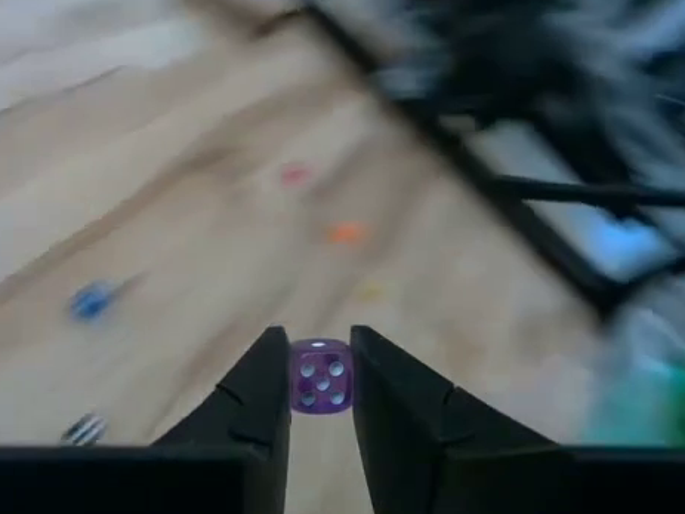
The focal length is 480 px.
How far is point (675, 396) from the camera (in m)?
0.302
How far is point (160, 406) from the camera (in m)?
0.278
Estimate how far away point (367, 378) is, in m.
0.085
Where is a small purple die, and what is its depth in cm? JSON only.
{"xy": [321, 357], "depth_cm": 10.6}
